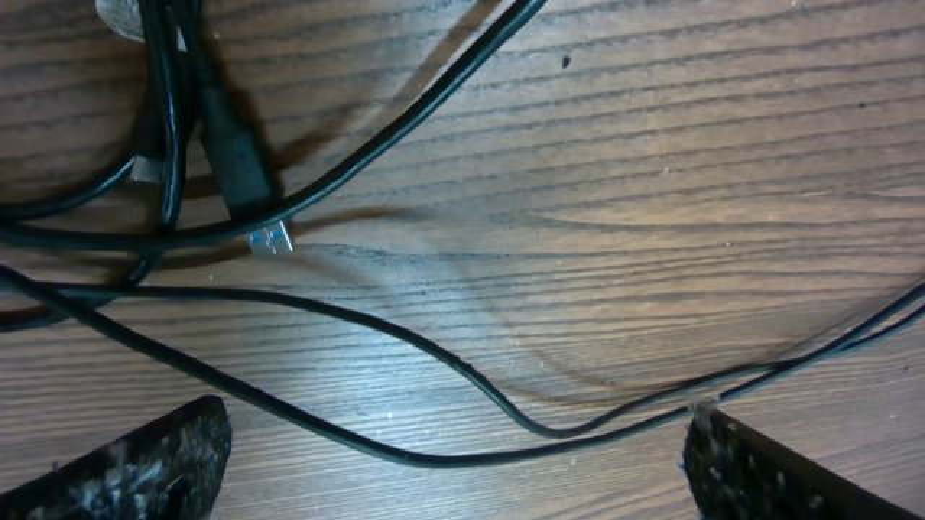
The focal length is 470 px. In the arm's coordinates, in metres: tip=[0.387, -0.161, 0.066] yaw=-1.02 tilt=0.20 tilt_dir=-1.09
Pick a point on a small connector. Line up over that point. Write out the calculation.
Small connector: at (268, 240)
Where the gripper would land: (417, 265)
Gap right in the image ≈ -0.044 m
Gap up in the image ≈ 0.016 m
Image right, in the arm's axes = (cos(yaw), sin(yaw)) = (cos(-1.02), sin(-1.02)) = (0.523, -0.852)
Image up, in the arm's axes = (-sin(yaw), cos(yaw)) = (0.852, 0.523)
Move = gap right · image right + gap up · image up = -0.044 · (0.523, -0.852) + 0.016 · (0.852, 0.523) = (-0.009, 0.046) m
Goal = tip + move = (0.387, -0.161) + (-0.009, 0.046) = (0.378, -0.115) m
Distance to move = √((-0.009)² + 0.046²) = 0.047 m
Lined up already (within 0.02 m)? 0.047 ≥ 0.02, so no
